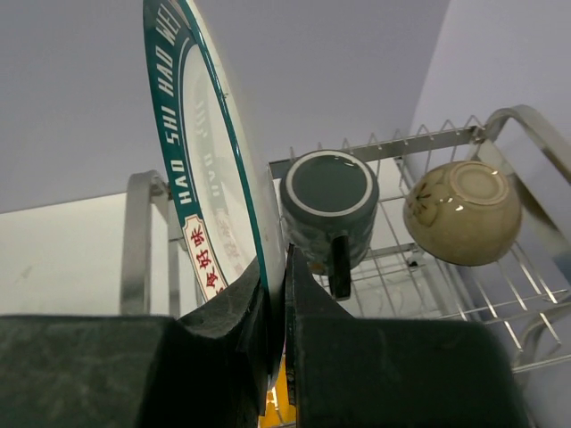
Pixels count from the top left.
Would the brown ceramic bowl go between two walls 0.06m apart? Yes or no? no
